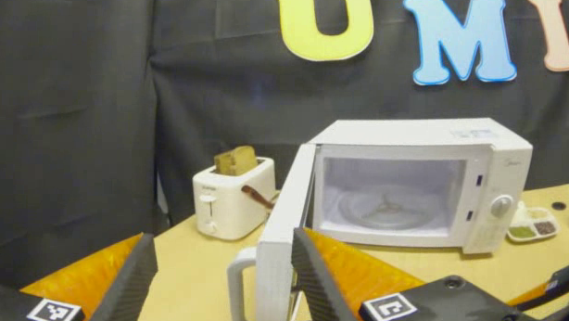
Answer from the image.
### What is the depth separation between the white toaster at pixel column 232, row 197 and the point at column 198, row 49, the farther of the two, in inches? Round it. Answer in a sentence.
Behind the white toaster at pixel column 232, row 197, at a greater camera distance, sits the point at column 198, row 49, by 12in.

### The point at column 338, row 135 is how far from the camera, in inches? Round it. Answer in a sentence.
Seen from the camera, the point at column 338, row 135 lies at a depth of 24in.

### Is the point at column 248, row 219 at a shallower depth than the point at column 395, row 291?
No.

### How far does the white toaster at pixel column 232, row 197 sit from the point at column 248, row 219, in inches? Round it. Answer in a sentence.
The distance from the point at column 248, row 219 to the white toaster at pixel column 232, row 197 is 4in.

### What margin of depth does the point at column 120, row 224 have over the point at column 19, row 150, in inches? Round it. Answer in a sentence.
From the camera, the point at column 120, row 224 is more distant than the point at column 19, row 150 by 13in.

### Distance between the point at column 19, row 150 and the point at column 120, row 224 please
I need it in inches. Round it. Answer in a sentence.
The real-world distance between the point at column 19, row 150 and the point at column 120, row 224 is approximately 18in.

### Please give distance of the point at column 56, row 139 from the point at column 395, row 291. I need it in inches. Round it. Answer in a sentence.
A string stretched from the point at column 56, row 139 to the point at column 395, row 291 would measure 35in.

